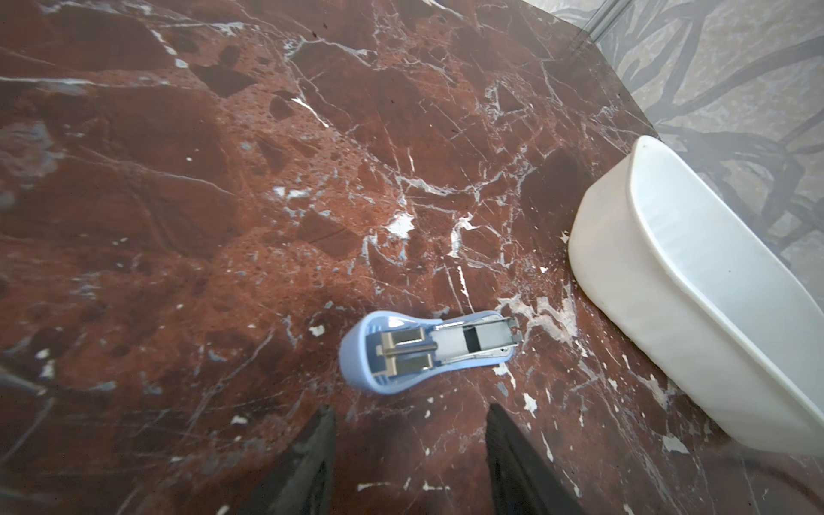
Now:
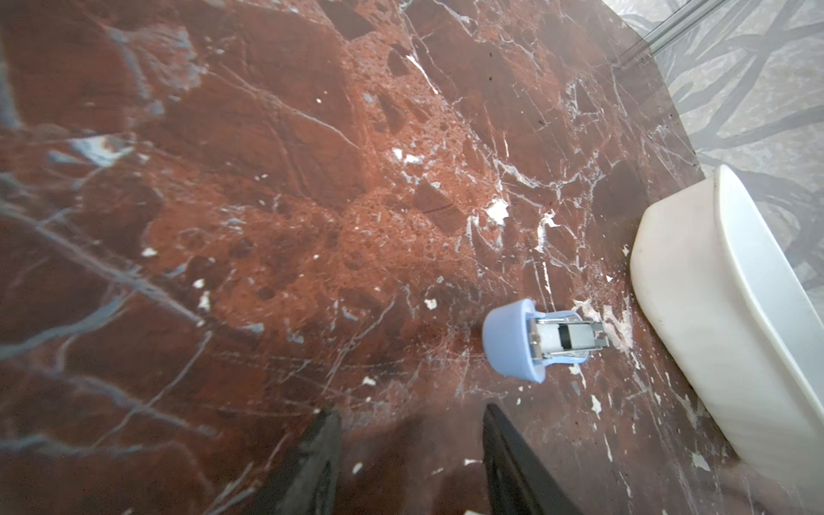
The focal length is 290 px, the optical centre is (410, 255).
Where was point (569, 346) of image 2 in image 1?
[477, 348]
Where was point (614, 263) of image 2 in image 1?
[550, 253]
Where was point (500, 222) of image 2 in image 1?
[403, 235]
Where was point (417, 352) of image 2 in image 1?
[299, 382]
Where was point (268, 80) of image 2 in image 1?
[133, 151]
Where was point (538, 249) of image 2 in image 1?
[452, 254]
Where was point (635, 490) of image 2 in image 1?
[585, 488]
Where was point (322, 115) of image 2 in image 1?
[192, 171]
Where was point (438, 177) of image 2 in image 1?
[328, 205]
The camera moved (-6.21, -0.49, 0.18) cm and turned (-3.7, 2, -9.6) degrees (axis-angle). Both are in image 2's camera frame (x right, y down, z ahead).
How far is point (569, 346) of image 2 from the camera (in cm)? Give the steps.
Same point in image 1: (477, 348)
Lens distortion: small
Corrected for the turn = (477, 348) rotated by (3.7, -2, 9.6) degrees = (451, 336)
Parallax in x = 451 - 569 = -118 px
Pixels from centre = 451 - 410 = 41 px
Depth = (focal length * move right - pixels from centre * move ahead) / parallax = (290 * (-6.21) - 41 * 0.18) / (-118) = (-1800.9 - 7.38) / (-118) = -1808.28 / (-118) = 15.3 cm
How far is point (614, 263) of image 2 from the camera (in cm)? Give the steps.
Same point in image 1: (550, 253)
Lens distortion: small
Corrected for the turn = (550, 253) rotated by (3.7, -2, 9.6) degrees = (538, 257)
Parallax in x = 538 - 614 = -76 px
Pixels from centre = 538 - 410 = 128 px
Depth = (focal length * move right - pixels from centre * move ahead) / parallax = (290 * (-6.21) - 128 * 0.18) / (-76) = (-1800.9 - 23.04) / (-76) = -1823.94 / (-76) = 24.0 cm
